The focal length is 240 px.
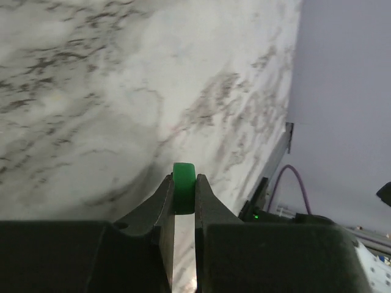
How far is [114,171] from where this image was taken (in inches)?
4.74

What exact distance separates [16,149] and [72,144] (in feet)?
0.066

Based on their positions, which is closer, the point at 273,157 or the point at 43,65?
the point at 43,65

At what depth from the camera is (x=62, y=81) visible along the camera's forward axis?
0.087m

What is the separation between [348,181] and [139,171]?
24.93 inches

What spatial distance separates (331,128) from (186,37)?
52.0 centimetres

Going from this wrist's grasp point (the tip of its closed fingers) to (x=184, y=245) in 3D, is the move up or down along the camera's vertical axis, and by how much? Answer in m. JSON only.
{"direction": "down", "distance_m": 0.067}

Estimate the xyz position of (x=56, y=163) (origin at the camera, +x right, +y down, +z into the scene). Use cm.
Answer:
(-5.5, 0.6, 9.2)

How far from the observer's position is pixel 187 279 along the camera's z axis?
239 mm

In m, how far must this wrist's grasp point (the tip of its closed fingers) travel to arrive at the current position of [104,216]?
0.051

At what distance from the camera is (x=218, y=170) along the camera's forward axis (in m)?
0.247

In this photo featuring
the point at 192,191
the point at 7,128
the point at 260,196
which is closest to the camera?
the point at 7,128

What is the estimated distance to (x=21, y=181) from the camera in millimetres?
83

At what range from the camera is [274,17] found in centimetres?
30.0

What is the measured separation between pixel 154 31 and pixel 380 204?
69.5 centimetres

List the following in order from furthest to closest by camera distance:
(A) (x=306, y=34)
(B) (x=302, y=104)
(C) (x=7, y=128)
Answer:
(B) (x=302, y=104), (A) (x=306, y=34), (C) (x=7, y=128)

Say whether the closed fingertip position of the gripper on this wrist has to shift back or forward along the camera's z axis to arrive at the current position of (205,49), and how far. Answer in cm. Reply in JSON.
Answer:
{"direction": "forward", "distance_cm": 2.2}

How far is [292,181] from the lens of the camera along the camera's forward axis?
0.672m

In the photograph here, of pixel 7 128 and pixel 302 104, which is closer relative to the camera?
pixel 7 128

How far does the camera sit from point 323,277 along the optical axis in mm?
29

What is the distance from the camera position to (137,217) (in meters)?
0.083

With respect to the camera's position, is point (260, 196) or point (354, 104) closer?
point (260, 196)

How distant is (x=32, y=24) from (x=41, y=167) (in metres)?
0.048

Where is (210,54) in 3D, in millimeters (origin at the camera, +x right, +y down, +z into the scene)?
(10, -71, 179)

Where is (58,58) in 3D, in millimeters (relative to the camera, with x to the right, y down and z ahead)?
(-49, -32, 84)

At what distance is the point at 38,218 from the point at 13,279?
73 mm

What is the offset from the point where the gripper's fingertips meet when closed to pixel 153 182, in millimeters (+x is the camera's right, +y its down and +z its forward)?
(-21, 2, 2)
